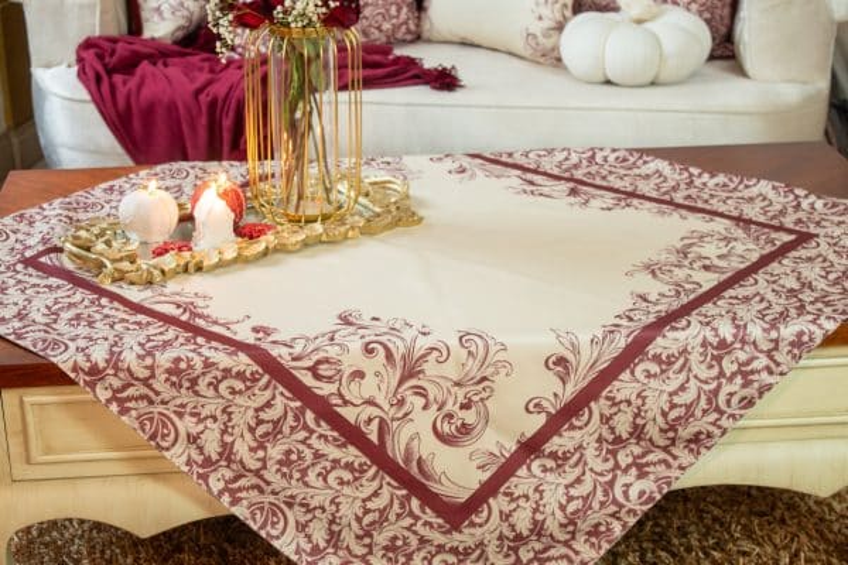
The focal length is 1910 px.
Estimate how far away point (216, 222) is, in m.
2.353
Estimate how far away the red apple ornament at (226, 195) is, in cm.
239.7
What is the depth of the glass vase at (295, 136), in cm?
241.9
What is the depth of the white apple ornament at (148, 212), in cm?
234.4
